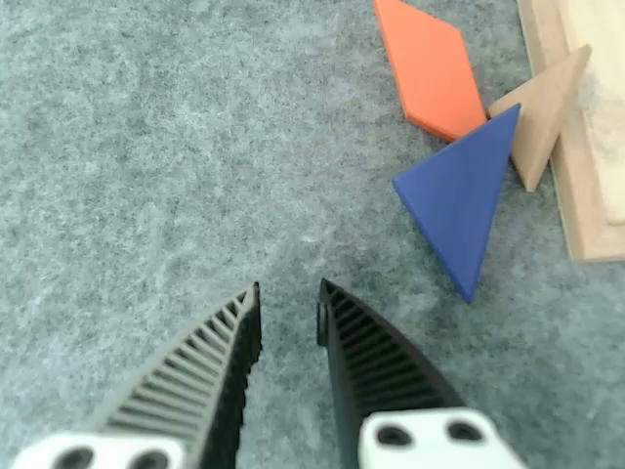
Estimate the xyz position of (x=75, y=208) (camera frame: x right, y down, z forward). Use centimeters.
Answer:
(-8.6, -0.9, 16.1)

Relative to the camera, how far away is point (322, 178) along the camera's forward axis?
0.160 m

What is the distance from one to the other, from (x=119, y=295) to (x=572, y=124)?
0.167 metres

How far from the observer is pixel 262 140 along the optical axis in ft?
0.540

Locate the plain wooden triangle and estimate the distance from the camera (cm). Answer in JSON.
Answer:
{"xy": [542, 122], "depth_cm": 14.6}

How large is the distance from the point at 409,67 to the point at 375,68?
16mm

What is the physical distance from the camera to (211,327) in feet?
0.362

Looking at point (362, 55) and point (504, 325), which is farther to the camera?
point (362, 55)

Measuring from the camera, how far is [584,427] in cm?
13.8

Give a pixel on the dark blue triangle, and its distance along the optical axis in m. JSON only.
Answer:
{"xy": [464, 194], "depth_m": 0.143}

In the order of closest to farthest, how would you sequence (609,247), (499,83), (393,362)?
(393,362) → (609,247) → (499,83)

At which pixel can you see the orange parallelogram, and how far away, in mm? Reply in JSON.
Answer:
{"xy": [431, 63], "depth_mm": 156}

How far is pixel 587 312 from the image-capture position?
0.479 ft

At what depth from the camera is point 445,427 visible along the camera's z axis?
0.074 m

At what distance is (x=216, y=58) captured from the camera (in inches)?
6.79

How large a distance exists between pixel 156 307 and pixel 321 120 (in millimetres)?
89

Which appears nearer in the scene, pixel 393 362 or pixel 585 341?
pixel 393 362

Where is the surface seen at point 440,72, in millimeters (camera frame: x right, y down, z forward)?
(46, -57, 156)

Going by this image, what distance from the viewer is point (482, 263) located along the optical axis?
151 millimetres

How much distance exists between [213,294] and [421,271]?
0.236 feet
